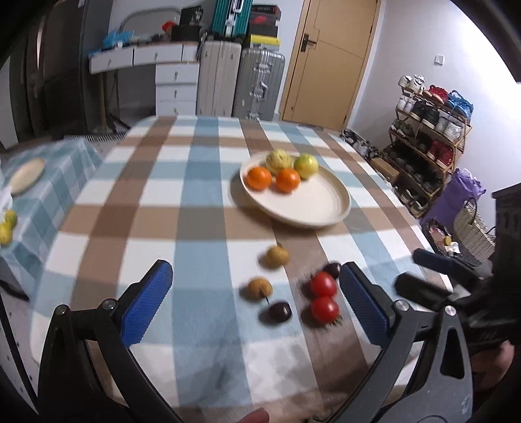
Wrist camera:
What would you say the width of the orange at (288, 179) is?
roughly 49 millimeters

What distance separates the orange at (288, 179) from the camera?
roughly 368 millimeters

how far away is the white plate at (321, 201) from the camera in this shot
roughly 398 millimeters

